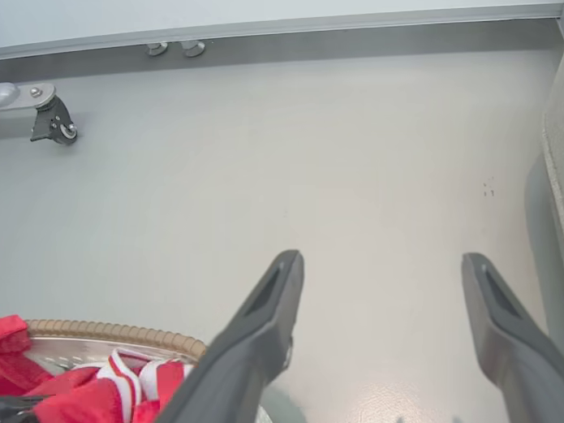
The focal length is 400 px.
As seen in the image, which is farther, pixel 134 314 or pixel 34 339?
pixel 134 314

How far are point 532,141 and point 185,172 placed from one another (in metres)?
0.455

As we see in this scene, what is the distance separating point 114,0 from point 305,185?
0.379 metres

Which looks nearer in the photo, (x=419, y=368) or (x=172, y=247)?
(x=419, y=368)

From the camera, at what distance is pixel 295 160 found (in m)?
0.535

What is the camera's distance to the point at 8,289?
1.807ft

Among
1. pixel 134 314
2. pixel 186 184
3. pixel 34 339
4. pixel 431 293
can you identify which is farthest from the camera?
pixel 186 184

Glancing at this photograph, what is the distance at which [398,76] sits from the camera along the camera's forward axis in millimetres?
572

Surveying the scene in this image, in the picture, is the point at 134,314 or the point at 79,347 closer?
the point at 79,347

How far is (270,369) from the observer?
0.087 meters

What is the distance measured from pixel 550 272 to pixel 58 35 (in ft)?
2.484

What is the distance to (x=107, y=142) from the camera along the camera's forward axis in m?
0.655

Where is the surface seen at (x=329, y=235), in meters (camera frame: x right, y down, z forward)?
(0.055, 0.027, 0.459)

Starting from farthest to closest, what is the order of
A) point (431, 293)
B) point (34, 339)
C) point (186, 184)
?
point (186, 184)
point (431, 293)
point (34, 339)

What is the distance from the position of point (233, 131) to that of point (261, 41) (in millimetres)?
202

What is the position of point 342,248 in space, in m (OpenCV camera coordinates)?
(0.067, 0.042, 0.445)

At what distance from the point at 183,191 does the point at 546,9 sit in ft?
1.771

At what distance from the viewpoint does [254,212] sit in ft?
1.668

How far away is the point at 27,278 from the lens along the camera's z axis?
55.2cm

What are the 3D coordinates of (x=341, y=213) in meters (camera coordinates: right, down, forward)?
(0.070, 0.003, 0.471)

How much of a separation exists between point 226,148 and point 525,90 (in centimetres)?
41.8

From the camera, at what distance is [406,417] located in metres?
0.333

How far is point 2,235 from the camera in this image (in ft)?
1.989
